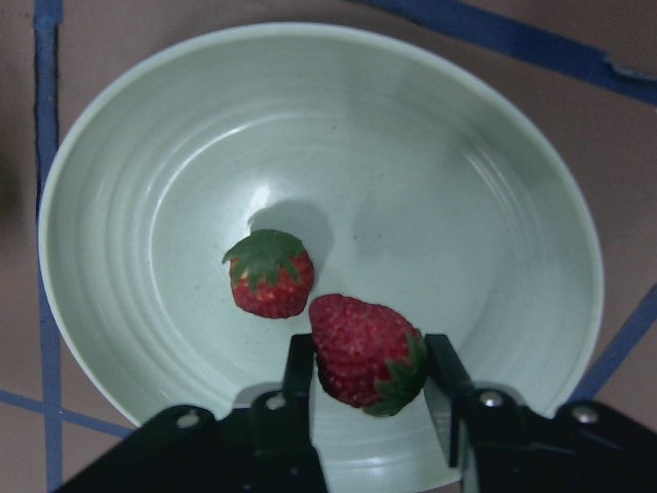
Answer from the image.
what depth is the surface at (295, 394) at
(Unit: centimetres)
About 11.6 centimetres.
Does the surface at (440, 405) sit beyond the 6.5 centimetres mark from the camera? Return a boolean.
True
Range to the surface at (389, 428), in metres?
About 0.217 metres.
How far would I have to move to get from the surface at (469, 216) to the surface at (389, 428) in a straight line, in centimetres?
About 10.8 centimetres.
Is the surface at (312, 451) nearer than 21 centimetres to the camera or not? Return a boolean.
True
